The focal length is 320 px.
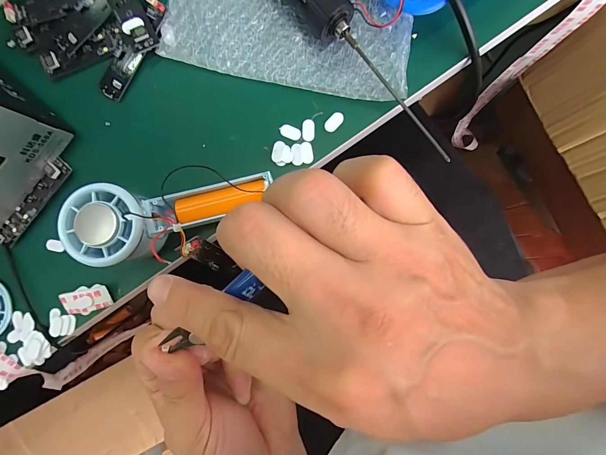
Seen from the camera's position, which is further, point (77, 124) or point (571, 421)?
point (77, 124)

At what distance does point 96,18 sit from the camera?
278 millimetres

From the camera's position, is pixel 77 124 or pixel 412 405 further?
pixel 77 124

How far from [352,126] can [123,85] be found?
0.678 feet

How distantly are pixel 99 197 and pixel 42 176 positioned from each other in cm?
10.6

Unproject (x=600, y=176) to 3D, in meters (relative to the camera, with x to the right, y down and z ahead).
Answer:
(0.348, -0.060, 0.373)

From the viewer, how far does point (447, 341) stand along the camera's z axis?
0.370 feet

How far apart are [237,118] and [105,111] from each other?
12.1 centimetres

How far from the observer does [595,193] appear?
380 millimetres

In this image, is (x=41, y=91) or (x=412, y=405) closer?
(x=412, y=405)

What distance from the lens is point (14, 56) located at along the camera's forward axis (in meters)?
0.30

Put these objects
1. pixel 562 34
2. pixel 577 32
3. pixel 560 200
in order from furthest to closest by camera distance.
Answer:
pixel 560 200
pixel 577 32
pixel 562 34

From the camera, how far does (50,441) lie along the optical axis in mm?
620

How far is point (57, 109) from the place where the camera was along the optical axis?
28.3 cm

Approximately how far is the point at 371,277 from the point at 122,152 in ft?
0.92

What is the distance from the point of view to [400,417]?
108 millimetres

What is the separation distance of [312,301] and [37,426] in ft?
2.65

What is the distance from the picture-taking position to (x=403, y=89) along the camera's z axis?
24.4cm

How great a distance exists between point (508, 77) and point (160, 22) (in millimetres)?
409

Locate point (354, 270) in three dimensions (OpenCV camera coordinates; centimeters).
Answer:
(1.7, 1.4, 10.5)

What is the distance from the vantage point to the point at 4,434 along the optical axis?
0.62 meters

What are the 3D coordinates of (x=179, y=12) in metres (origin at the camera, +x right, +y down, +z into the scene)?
(-0.106, -0.185, 0.274)

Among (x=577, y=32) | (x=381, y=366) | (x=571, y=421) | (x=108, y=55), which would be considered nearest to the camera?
(x=381, y=366)
